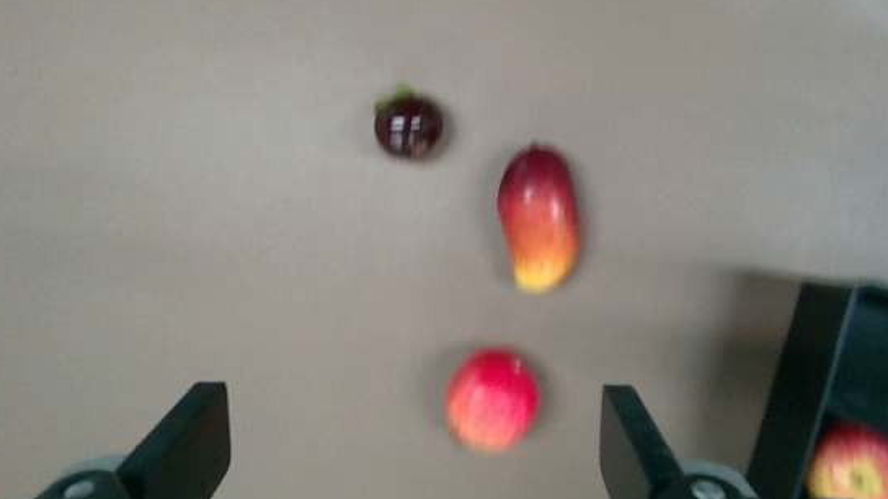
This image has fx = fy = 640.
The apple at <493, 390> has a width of 3 inches.
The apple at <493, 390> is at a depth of 20 inches.
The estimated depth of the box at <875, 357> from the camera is 21 inches.
